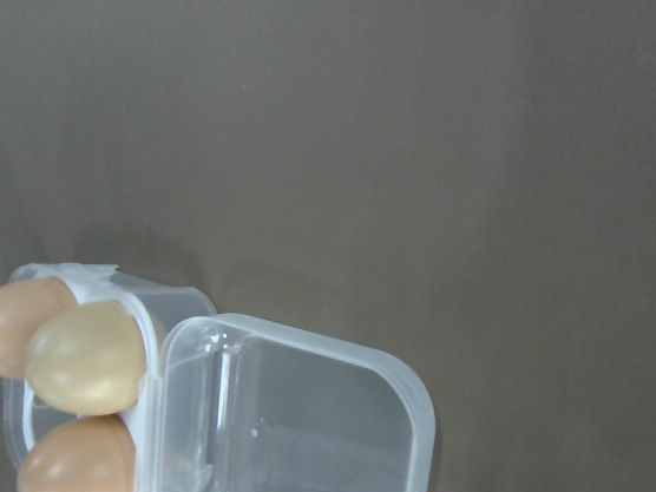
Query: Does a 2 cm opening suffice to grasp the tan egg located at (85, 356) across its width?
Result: no
